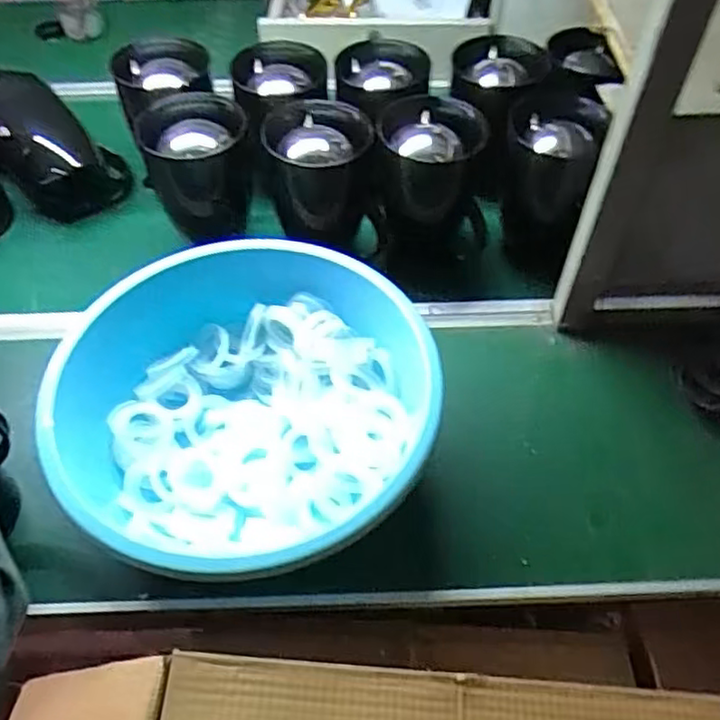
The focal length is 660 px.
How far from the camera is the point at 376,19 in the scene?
1.14 meters

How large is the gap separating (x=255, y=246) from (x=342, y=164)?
150 mm

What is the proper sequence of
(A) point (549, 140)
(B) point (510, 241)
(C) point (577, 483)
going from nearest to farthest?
(C) point (577, 483)
(A) point (549, 140)
(B) point (510, 241)

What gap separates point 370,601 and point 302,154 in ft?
1.71

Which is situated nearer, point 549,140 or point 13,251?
point 549,140

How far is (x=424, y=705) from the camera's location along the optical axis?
491mm

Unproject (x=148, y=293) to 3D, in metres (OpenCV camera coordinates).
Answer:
(-0.241, -0.076, 0.759)

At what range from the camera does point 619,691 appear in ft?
1.68

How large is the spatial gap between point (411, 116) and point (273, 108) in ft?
0.59

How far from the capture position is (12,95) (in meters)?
0.95

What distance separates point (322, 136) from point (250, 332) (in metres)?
0.26

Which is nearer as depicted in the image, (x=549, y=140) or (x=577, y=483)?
(x=577, y=483)

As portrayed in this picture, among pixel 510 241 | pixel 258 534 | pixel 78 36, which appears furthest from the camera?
pixel 78 36

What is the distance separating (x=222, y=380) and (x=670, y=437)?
509 mm

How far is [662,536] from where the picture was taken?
2.216ft

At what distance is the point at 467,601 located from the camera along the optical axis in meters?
0.63

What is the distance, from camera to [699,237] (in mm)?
792

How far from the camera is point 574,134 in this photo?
2.680ft

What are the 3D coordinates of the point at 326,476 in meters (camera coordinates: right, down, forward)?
(-0.034, 0.117, 0.667)

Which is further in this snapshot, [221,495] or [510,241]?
[510,241]

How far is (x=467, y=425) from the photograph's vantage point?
2.392 ft

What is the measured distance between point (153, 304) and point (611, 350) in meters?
0.55

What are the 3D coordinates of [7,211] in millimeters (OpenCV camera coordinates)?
(-489, -207, 923)
